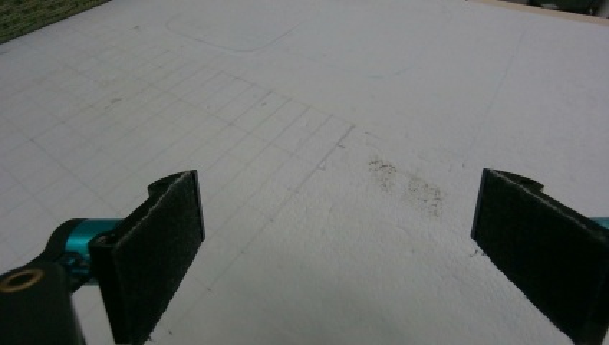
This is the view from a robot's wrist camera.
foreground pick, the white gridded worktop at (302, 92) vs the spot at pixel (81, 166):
spot at pixel (81, 166)
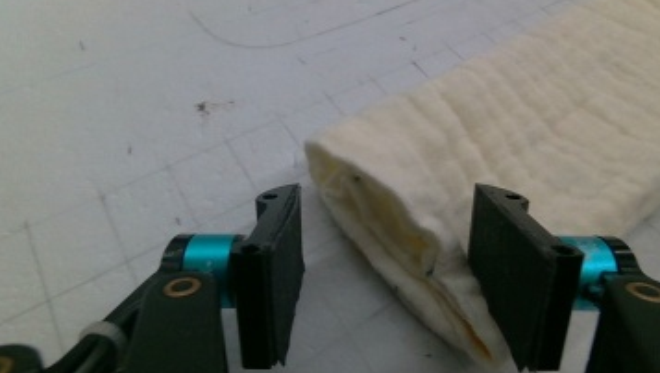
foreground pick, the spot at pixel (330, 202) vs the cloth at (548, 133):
spot at pixel (330, 202)
